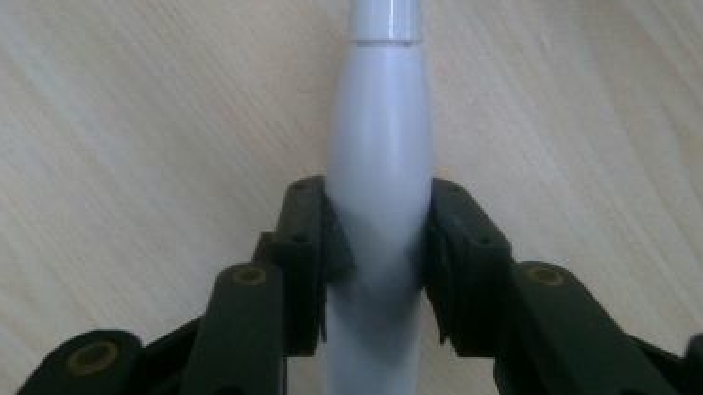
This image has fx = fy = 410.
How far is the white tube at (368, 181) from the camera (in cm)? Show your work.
Real span ≈ 2.3 cm
Endpoints: (327, 181), (429, 181)
Span in the image = 429 - 327 = 102 px
Distance from the camera = focal length × real span / span in the image = 410 × 2.3 / 102 = 9.2 cm
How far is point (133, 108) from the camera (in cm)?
12.6
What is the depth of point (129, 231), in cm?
13.1
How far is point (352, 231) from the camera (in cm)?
9.0
